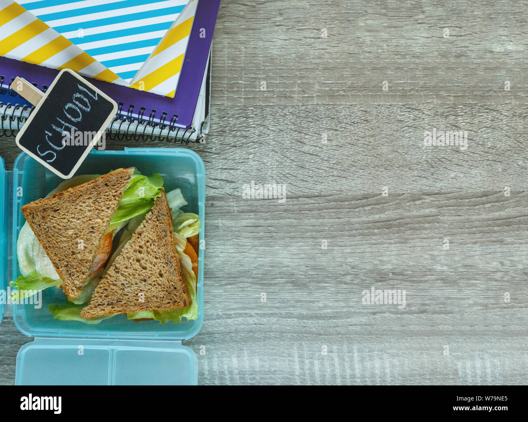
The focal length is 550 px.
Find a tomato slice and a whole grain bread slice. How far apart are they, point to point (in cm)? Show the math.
Tomato slice: pixel (193, 258), depth ≈ 48.2 cm
Whole grain bread slice: pixel (76, 225), depth ≈ 46.3 cm
Gap across the image ≈ 10.1 cm
Depth gap = 48.2 - 46.3 = 1.9 cm
Distance = √(gap across the image² + depth gap²) = √(10.1² + 1.9²) = 10.3 cm
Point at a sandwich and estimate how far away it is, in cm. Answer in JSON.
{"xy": [98, 246], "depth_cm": 46.4}
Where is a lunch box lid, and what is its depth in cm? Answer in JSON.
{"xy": [105, 362], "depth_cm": 48.5}
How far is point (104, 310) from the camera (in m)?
0.473
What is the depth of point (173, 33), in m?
0.446
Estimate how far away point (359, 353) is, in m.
0.507
